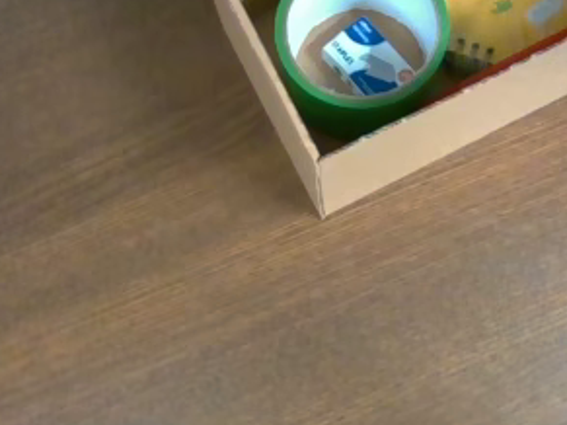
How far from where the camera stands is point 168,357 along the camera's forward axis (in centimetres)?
35.2

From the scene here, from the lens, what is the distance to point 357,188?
336mm

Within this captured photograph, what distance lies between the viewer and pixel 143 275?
1.196ft

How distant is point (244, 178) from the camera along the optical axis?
0.372 metres

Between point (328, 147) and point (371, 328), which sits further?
point (328, 147)

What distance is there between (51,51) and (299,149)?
7.56 inches

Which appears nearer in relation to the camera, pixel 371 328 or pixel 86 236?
pixel 371 328

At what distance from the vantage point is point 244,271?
0.359 metres

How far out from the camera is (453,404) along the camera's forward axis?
0.331 metres

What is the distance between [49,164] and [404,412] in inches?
9.88

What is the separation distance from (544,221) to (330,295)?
0.417ft

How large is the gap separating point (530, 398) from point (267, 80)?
215mm

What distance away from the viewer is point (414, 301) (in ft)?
1.134

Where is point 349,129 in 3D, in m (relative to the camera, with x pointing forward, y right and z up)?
(0.350, 0.037, 0.045)

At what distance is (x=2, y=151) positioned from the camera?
39.1 cm

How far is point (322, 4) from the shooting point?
364 mm

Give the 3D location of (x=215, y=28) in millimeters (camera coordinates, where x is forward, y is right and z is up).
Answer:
(396, -41, 111)

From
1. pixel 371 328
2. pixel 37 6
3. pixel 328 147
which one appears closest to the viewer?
pixel 371 328

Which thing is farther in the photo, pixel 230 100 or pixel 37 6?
pixel 37 6

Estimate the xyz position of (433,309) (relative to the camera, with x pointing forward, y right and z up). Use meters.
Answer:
(0.344, 0.083, -0.053)

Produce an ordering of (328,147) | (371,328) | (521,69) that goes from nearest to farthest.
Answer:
(521,69)
(371,328)
(328,147)

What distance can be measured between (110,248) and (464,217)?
204mm

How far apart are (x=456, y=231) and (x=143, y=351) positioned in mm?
189
